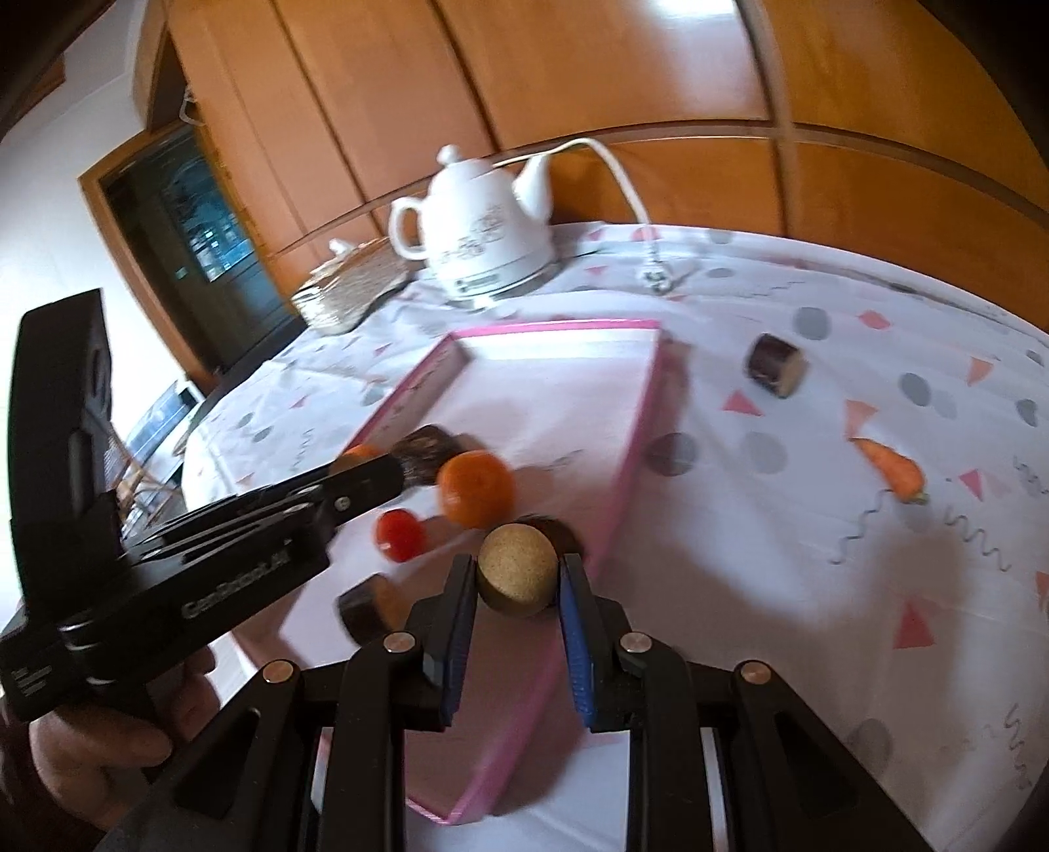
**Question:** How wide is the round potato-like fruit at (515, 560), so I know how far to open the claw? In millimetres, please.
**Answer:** Just about 22 mm.

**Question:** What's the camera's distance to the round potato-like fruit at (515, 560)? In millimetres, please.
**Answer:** Approximately 109 mm.

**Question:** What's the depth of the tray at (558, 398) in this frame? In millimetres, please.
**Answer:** Roughly 273 mm from the viewpoint.

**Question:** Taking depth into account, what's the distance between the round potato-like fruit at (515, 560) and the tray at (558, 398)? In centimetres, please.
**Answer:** It's about 18.0 cm.

